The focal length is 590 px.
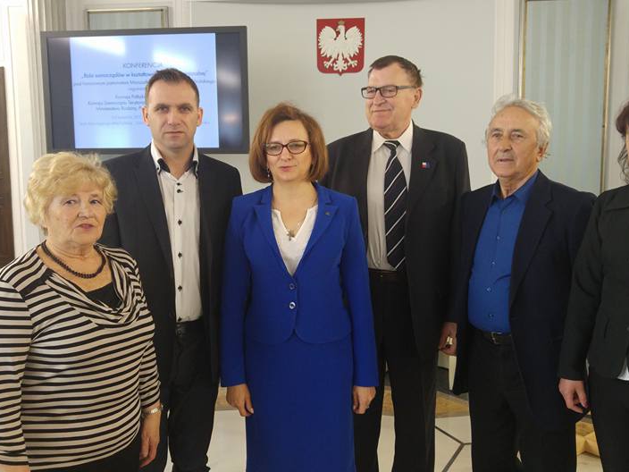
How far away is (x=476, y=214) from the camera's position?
87.0 inches

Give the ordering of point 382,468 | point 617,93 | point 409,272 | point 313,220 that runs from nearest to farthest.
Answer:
point 313,220 → point 409,272 → point 382,468 → point 617,93

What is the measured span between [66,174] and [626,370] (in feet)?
5.49

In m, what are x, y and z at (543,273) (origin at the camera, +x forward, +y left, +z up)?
(1.98, -0.77, -0.12)

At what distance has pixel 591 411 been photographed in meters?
1.84

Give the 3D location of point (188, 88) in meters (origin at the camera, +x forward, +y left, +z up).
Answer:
(2.13, 0.45, 0.52)

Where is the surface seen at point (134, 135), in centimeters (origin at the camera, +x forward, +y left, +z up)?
(640, 193, 108)

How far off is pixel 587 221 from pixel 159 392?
5.06 ft

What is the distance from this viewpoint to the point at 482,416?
7.10ft

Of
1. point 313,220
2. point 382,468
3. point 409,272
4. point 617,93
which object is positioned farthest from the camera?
point 617,93

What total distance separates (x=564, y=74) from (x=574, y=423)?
15.7 ft

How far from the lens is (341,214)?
199 centimetres

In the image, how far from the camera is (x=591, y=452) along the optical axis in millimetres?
3192

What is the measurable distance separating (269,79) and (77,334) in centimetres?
530

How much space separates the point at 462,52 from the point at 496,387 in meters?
4.73

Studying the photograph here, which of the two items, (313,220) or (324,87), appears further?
(324,87)

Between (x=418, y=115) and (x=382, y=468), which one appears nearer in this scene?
(x=382, y=468)

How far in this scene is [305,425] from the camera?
2007 mm

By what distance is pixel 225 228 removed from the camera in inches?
86.1

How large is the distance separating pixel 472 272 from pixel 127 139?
510 cm

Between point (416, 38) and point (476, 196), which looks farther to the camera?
point (416, 38)

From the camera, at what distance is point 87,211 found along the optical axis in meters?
1.60

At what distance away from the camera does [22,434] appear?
148cm
